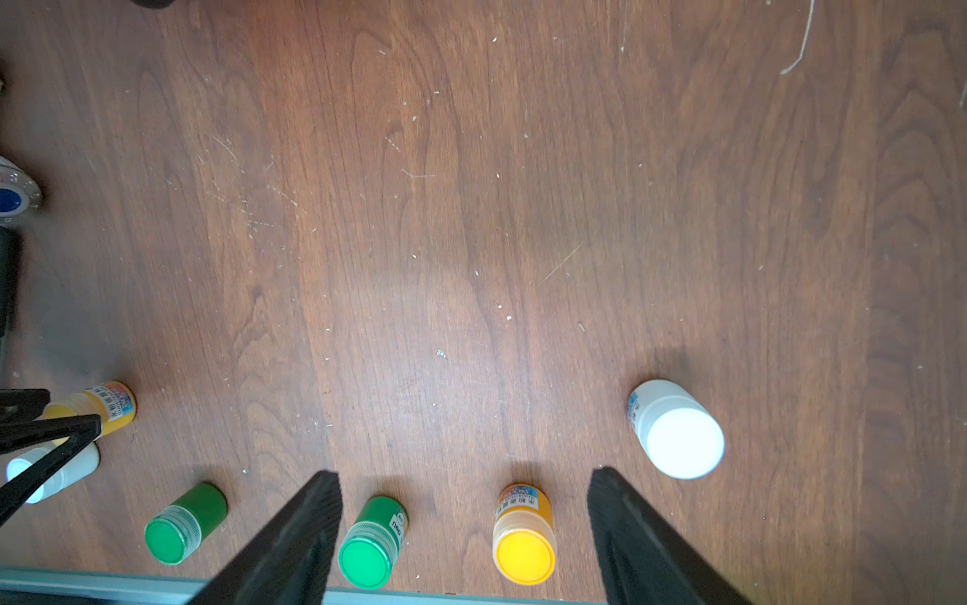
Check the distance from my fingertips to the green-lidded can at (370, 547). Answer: 0.141 metres
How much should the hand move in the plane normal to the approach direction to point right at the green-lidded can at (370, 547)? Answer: 0.058 metres to the left, 0.118 metres down
